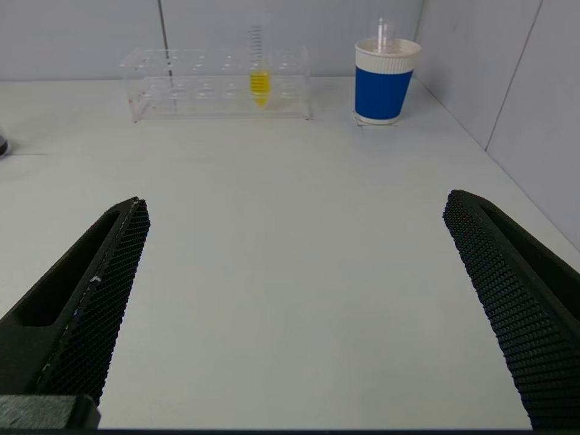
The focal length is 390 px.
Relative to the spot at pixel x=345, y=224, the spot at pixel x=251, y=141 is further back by twelve centimetres.
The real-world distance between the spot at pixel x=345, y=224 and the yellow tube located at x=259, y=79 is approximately twenty-five centimetres.
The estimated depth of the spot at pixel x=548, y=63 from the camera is thirty-six centimetres.
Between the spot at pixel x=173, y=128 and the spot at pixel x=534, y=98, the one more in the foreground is the spot at pixel x=534, y=98.
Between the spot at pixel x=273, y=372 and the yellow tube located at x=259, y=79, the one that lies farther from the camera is the yellow tube located at x=259, y=79.
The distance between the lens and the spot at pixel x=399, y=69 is forty-six centimetres.
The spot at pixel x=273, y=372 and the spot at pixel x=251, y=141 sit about thirty centimetres from each other.
